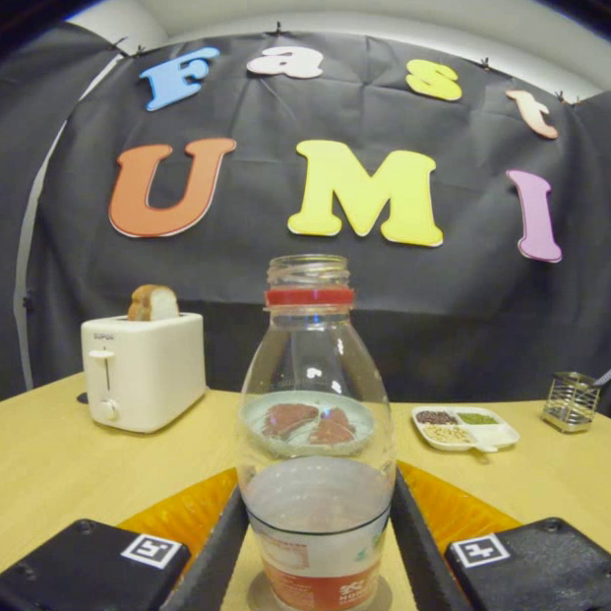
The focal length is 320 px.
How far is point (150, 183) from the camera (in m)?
0.58
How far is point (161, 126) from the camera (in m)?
0.56
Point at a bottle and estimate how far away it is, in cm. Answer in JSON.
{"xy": [316, 466], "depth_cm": 9.5}
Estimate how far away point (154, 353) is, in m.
0.36
